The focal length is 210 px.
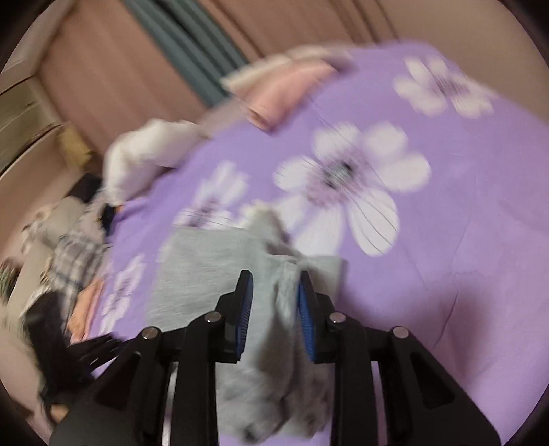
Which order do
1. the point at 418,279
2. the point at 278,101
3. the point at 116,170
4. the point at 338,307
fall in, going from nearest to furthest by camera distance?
the point at 418,279 → the point at 338,307 → the point at 278,101 → the point at 116,170

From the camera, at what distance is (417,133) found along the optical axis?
0.223m

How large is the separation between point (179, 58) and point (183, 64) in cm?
4.7

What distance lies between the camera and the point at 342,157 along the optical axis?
0.282 metres

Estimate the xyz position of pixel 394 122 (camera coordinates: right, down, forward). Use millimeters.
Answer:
(188, -162, 265)

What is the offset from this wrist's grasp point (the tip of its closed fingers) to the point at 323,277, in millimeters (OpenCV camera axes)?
(39, 7, 39)

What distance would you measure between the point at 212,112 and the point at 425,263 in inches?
48.31

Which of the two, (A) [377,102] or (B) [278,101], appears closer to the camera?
(A) [377,102]

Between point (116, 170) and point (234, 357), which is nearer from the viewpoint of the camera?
point (234, 357)

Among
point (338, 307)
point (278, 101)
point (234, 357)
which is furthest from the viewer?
point (278, 101)

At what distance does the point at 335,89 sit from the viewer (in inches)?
14.59

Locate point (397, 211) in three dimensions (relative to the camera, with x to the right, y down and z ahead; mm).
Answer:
(120, -13, 181)

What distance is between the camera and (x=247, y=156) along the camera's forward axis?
0.436 meters

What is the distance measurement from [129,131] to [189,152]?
117.2 cm

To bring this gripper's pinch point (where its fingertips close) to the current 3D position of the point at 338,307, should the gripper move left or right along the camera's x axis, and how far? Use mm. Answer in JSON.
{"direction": "right", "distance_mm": 51}

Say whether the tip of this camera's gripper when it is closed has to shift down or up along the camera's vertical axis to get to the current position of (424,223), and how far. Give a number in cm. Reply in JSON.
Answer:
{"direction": "up", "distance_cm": 3.8}

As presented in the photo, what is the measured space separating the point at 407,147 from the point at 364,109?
15.2 cm

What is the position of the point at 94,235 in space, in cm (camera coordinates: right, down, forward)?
(-98.6, 5.8, 83.3)

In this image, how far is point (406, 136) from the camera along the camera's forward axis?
23.2cm

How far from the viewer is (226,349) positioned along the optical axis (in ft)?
0.217

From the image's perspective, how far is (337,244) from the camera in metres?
0.200

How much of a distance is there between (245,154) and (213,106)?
0.962 metres

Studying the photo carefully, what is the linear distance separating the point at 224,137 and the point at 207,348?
54.8 centimetres

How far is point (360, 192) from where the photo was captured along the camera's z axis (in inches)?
8.82

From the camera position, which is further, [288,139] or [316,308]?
[288,139]

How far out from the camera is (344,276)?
0.572ft

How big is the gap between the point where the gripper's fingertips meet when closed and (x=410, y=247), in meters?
0.118
